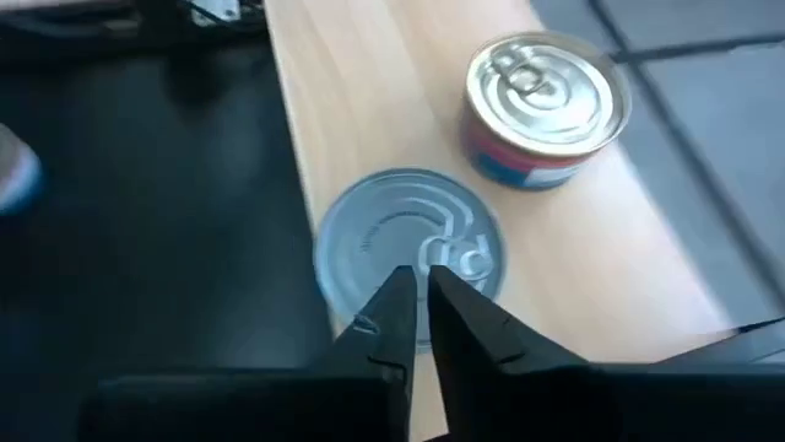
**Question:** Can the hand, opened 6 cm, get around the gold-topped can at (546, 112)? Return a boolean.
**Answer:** false

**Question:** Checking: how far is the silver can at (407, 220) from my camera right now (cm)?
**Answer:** 18.8

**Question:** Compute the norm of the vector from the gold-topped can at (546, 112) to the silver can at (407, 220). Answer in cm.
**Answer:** 9.4

